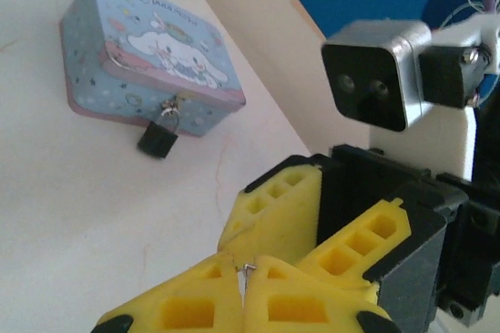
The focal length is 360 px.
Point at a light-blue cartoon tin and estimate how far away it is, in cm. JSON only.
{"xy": [138, 52], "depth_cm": 31.6}
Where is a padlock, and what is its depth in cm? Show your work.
Pixel: (157, 142)
Endpoints: (149, 154), (176, 109)
Apparent size = √((176 - 149)² + (154 - 109)²) = 52 px
Actual size ≈ 5.3 cm
Distance from the camera = focal length · actual size / apparent size = 360 · 5.3 / 52 = 36.7 cm
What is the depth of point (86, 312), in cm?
24.6
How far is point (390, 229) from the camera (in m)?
0.135
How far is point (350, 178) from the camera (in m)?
0.183
